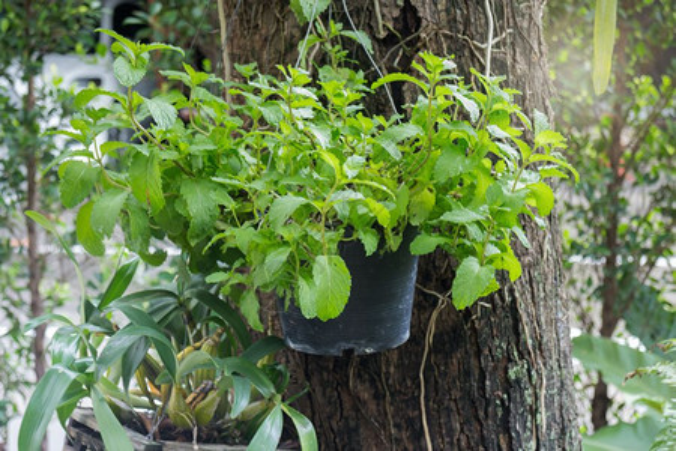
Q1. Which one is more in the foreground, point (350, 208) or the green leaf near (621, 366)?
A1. Point (350, 208)

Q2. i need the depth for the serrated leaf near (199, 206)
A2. 106.8 centimeters

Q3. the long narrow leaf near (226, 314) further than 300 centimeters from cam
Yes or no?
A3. No

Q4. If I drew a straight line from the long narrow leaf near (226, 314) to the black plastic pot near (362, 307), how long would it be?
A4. 21.8 centimeters

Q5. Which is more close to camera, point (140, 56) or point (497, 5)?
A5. Point (140, 56)

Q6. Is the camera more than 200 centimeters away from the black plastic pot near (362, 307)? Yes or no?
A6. No

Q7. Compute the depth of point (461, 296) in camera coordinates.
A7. 105.5 centimeters

